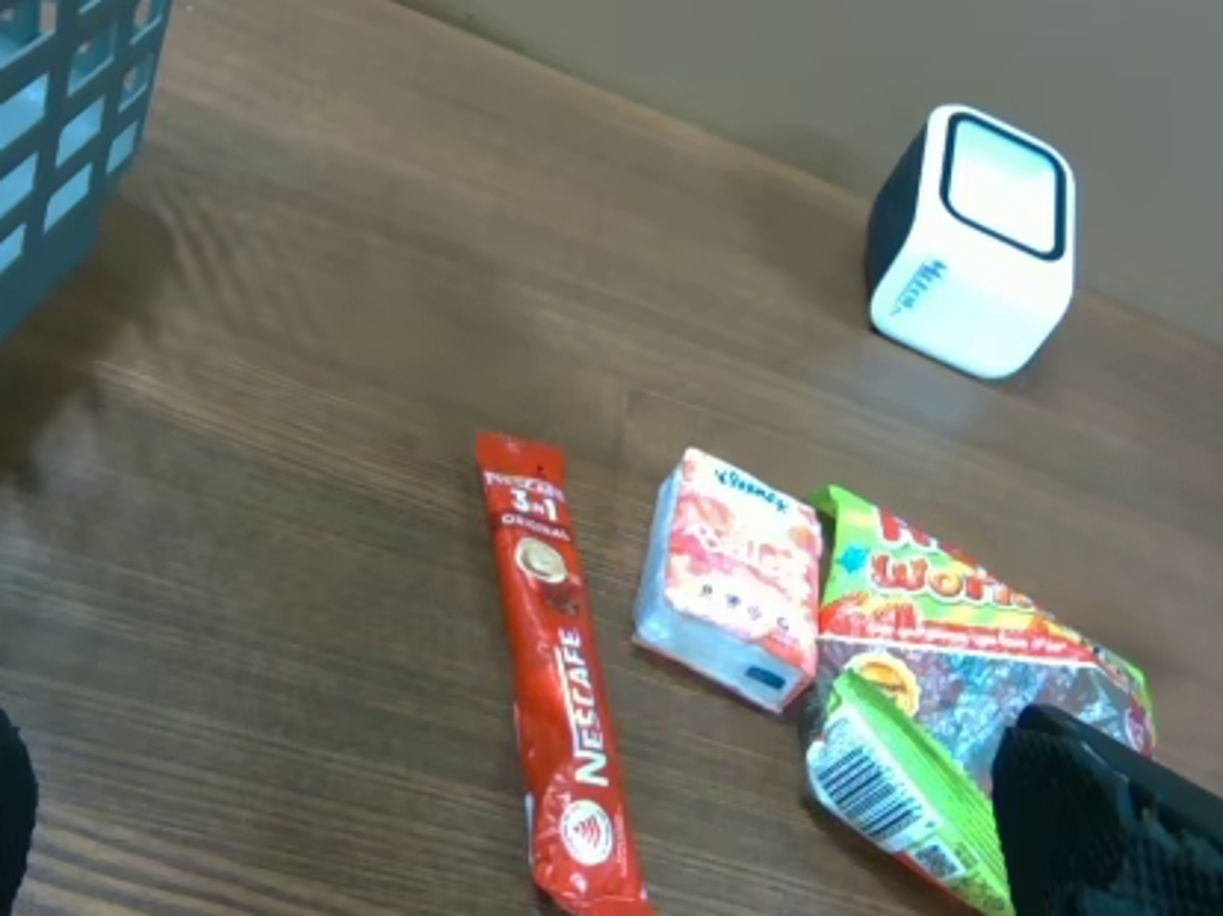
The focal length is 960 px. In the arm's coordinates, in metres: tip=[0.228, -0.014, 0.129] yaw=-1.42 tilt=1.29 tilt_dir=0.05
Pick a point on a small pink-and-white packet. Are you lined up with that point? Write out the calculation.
Small pink-and-white packet: at (731, 574)
Where the gripper would land, going straight down: below the picture
Offset right in the picture ≈ 0.109 m
Offset up in the picture ≈ 0.135 m
Picture right, in the arm's axes = (cos(yaw), sin(yaw)) = (cos(-1.42), sin(-1.42)) = (0.150, -0.989)
Picture up, in the arm's axes = (-sin(yaw), cos(yaw)) = (0.989, 0.150)
Move = offset right × picture right + offset up × picture up = 0.109 × (0.150, -0.989) + 0.135 × (0.989, 0.150) = (0.150, -0.088) m
Target = tip + move = (0.228, -0.014) + (0.150, -0.088) = (0.378, -0.102) m
Distance to move = √(0.150² + (-0.088)²) = 0.174 m
Lined up (within 0.02 m)? 0.174 ≥ 0.02, so no
